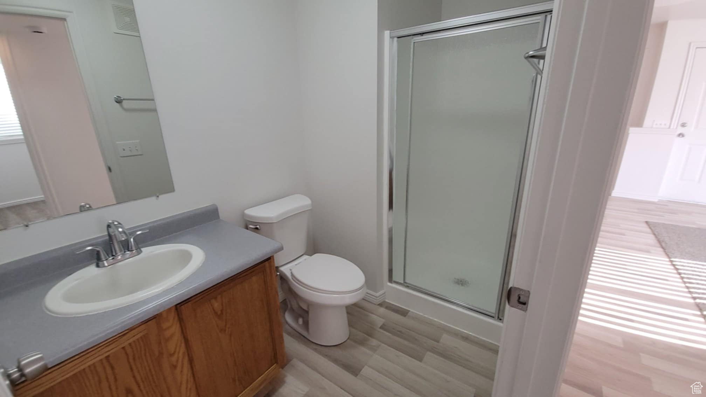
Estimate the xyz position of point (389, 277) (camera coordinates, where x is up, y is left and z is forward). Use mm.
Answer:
(-587, -270, 2182)

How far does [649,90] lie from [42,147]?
620 cm

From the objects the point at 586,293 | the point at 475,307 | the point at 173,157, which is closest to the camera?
the point at 173,157

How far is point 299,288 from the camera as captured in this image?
1662mm

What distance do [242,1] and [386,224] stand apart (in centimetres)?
158

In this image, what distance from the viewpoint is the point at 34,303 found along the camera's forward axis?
3.15 feet

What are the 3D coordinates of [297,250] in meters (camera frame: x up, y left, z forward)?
(-0.34, 0.36, 1.90)

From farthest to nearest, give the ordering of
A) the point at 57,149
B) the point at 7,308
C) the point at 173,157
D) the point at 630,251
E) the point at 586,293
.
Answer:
the point at 630,251 → the point at 586,293 → the point at 173,157 → the point at 57,149 → the point at 7,308

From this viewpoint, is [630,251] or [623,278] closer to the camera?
[623,278]

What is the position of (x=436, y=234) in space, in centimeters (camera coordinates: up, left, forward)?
(-28, -65, 228)

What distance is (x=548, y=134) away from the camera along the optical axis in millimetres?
518

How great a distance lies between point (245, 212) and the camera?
1.76 metres

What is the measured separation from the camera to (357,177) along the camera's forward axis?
1.97 metres

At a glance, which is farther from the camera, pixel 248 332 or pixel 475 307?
pixel 475 307

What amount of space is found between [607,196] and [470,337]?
5.34ft

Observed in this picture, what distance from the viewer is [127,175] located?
132 centimetres

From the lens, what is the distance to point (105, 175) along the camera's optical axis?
1.27 meters

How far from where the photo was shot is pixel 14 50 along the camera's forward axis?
3.32 ft

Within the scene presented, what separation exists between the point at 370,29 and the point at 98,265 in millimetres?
1729

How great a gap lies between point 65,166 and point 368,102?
146 cm

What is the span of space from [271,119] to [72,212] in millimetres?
1084

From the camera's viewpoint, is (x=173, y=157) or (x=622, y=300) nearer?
(x=173, y=157)

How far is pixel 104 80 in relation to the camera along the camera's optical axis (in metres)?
1.23
